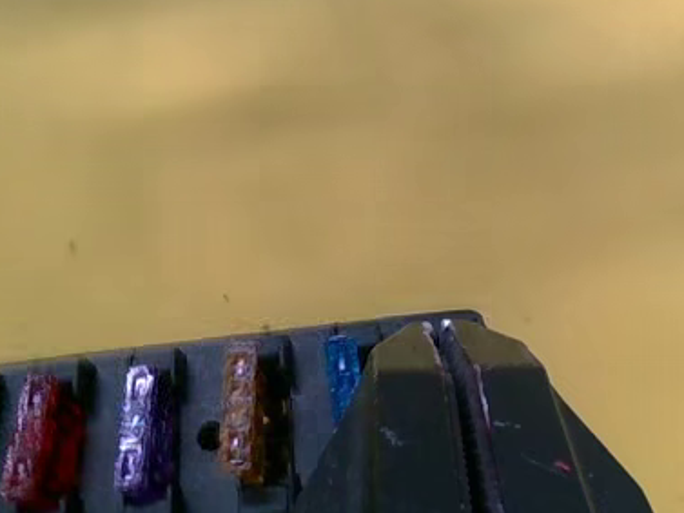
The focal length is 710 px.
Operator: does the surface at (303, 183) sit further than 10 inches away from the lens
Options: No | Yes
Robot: No
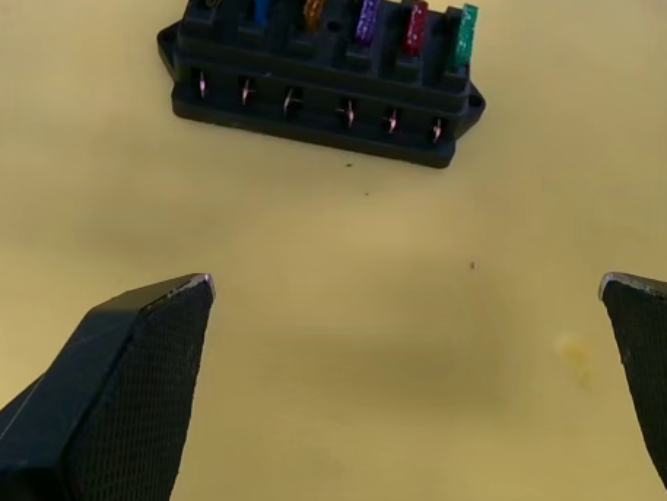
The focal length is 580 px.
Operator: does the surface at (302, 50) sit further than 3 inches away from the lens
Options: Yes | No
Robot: Yes
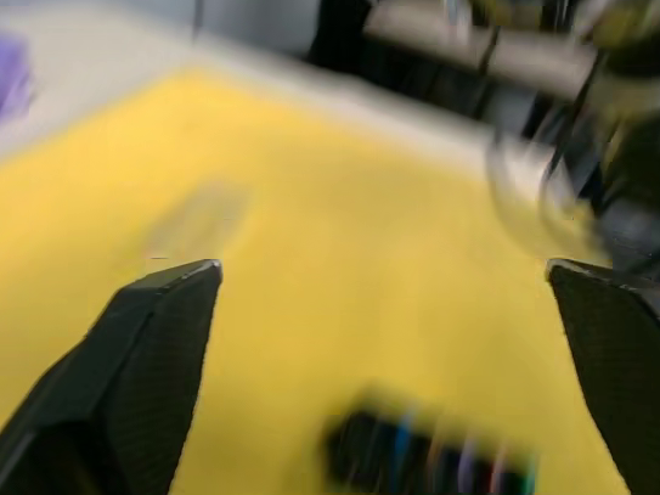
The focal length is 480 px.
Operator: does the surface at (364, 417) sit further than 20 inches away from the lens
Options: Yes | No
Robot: No
